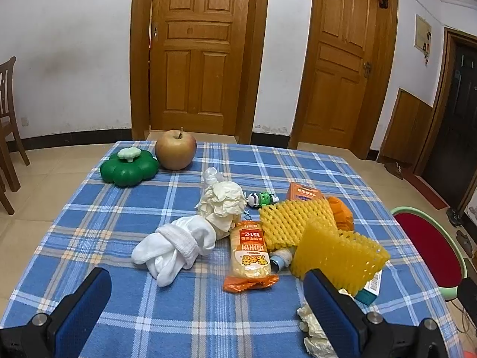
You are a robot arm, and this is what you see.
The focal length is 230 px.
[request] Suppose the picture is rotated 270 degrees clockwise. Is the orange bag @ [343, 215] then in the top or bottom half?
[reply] top
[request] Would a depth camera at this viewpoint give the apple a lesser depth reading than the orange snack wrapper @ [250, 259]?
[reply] no
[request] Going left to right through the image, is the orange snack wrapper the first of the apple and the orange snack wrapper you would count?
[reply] no
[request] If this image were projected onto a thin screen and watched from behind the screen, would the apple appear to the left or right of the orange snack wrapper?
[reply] right
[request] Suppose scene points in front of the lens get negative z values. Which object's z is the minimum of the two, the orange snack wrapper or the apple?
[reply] the apple
